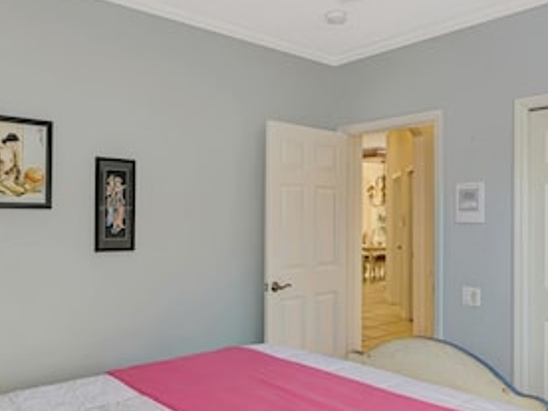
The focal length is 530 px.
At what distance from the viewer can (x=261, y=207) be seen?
11.8ft

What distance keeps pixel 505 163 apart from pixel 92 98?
235 cm

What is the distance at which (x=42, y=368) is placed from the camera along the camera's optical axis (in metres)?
2.67

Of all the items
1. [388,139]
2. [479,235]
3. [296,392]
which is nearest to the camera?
[296,392]

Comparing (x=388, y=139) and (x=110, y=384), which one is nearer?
(x=110, y=384)

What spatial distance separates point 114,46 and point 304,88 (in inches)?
56.2

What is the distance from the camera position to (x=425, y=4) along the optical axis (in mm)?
3059

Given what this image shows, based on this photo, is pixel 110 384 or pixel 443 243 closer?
pixel 110 384

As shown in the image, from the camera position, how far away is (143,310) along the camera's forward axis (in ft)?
9.98

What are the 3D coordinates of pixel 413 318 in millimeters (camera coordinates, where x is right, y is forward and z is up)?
(1598, 5830, -1293)

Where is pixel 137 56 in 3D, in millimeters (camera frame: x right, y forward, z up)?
(-767, 3094, 841)

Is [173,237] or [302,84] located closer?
[173,237]

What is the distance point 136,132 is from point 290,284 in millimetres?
1377

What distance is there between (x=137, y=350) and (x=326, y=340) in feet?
4.48

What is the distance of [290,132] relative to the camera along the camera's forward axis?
355cm

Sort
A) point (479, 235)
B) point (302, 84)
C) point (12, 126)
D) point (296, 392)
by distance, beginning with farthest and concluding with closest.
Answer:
point (302, 84), point (479, 235), point (12, 126), point (296, 392)

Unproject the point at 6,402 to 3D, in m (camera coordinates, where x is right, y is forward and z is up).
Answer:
(-0.92, 1.82, -0.68)

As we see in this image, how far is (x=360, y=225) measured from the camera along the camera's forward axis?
13.2 feet

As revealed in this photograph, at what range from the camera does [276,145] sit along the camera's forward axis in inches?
137

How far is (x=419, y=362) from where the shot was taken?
7.21 ft

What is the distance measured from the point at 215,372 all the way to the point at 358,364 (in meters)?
0.61

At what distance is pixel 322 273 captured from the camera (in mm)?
3722

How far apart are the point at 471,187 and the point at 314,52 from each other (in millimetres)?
1539
